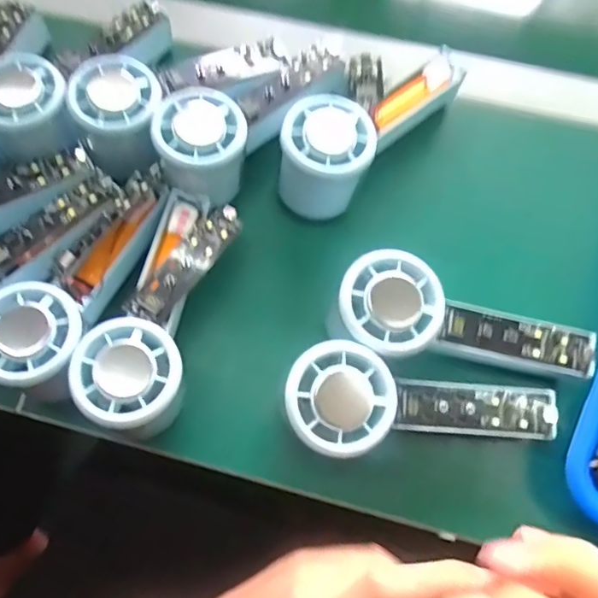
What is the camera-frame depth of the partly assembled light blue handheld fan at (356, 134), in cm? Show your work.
Opposite edges: (445, 52), (291, 211)
Physical size parallel to the image plane ≈ 14.8 cm
Size in the image = √((445 - 291)² + (211 - 52)²) = 221 px
Focal length ≈ 530 px
Distance from the camera = focal length · physical size / size in the image = 530 · 14.8 / 221 = 35.5 cm
